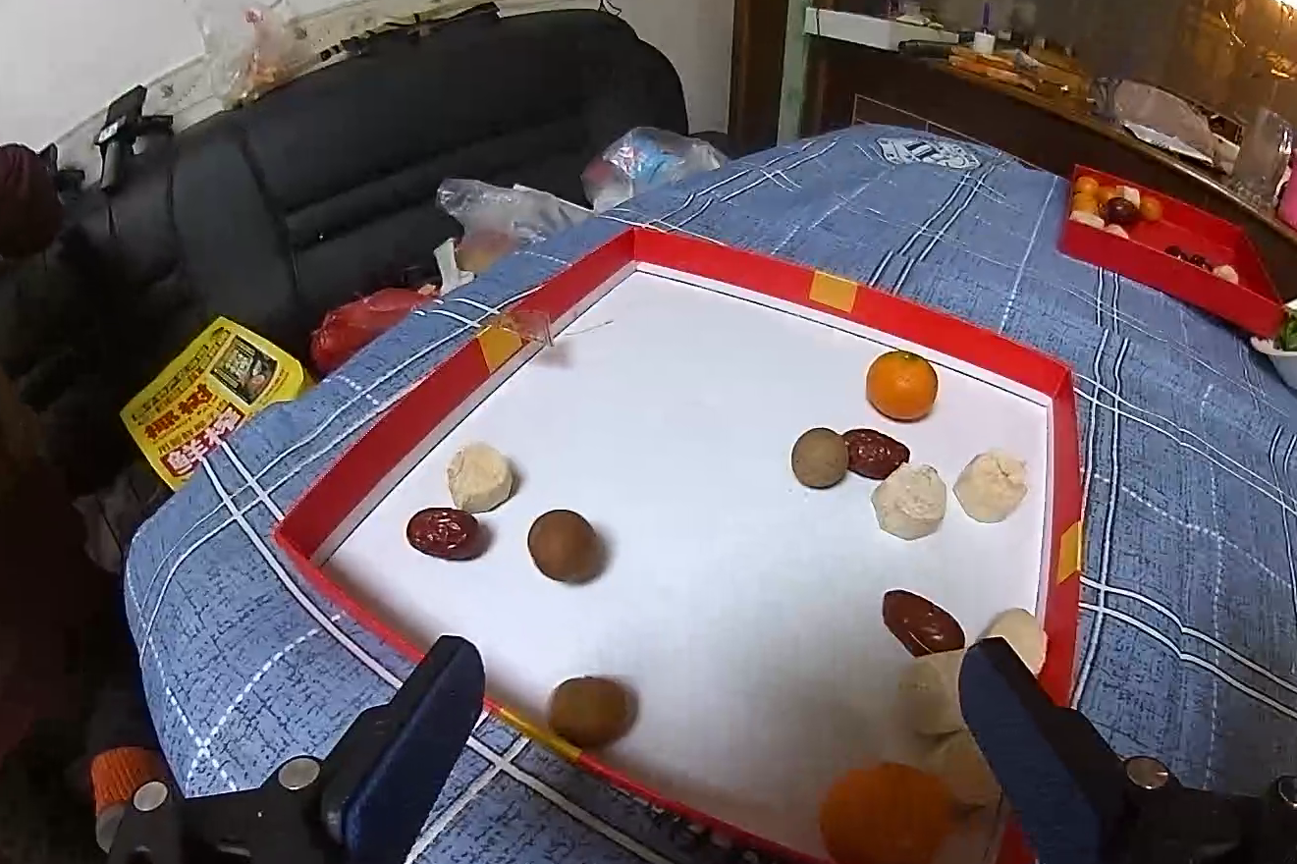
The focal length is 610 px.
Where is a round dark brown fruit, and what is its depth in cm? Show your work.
Position in the image: (563, 543)
Opposite edges: (548, 513), (582, 581)
Apparent size = √((582 - 548)² + (581 - 513)²) = 76 px
True size ≈ 2.5 cm
Depth = focal length · true size / apparent size = 610 · 2.5 / 76 = 20.1 cm
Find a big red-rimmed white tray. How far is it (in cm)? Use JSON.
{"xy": [683, 370], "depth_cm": 28.5}
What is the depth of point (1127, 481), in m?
0.256
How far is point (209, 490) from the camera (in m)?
0.210
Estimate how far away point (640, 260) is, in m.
0.346
